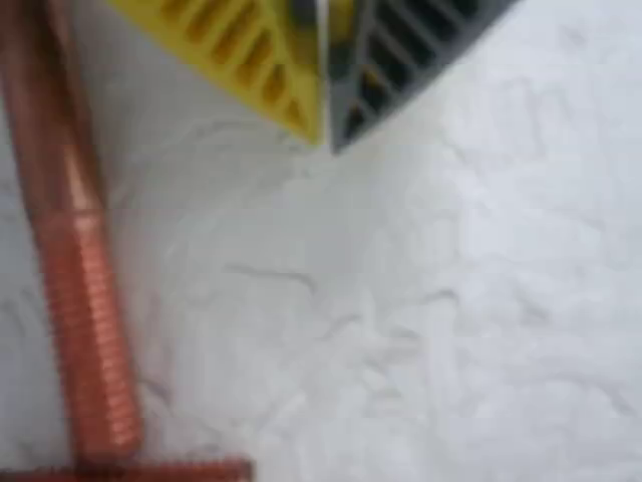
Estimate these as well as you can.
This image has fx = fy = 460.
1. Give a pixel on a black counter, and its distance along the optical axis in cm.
I don't see any black counter in this image.
2. Point to a bolt, then give the depth in cm.
(74,261), 12.9 cm
3. How far from the camera would you say the spot at (283,276) is?
13.6 cm
